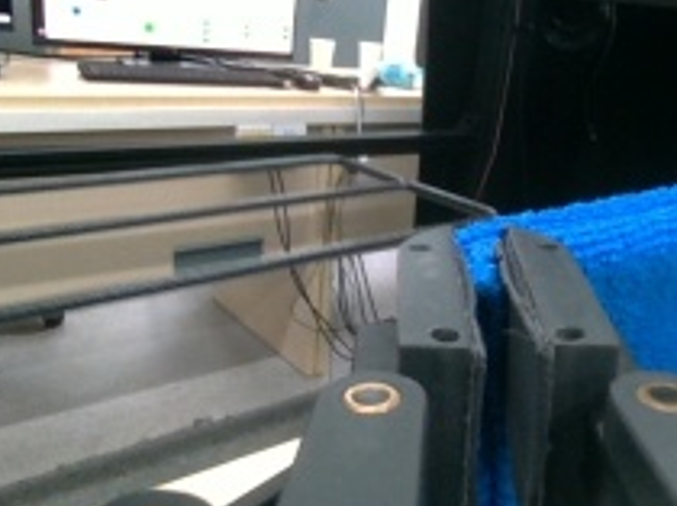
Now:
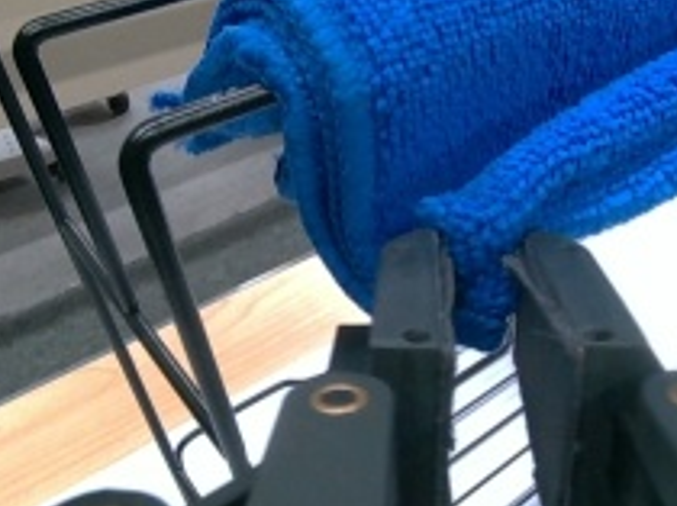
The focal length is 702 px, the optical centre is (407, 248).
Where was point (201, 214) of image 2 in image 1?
[106, 437]
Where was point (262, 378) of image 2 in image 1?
out of view
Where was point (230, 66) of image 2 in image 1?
moved
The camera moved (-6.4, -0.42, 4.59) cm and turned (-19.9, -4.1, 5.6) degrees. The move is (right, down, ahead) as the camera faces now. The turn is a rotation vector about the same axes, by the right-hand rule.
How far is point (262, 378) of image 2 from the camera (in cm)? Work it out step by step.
Match in image 1: out of view, so can't triangulate
Depth by eye ≈ 42.3 cm
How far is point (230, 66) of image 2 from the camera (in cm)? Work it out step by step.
Match in image 1: it moved, so can't triangulate
Depth by eye ≈ 12.6 cm
